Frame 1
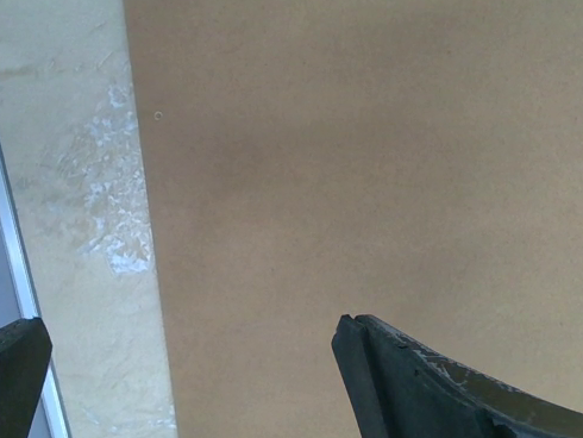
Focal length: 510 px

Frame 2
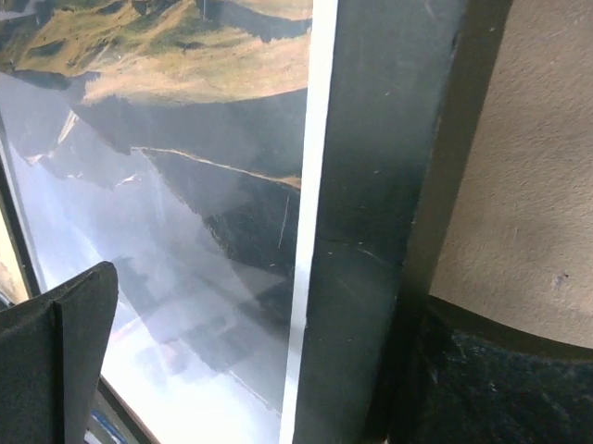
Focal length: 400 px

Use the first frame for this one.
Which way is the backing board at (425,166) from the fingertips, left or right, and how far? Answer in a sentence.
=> It's 11.2cm to the right.
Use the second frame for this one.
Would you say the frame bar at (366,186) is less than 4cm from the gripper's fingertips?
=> No
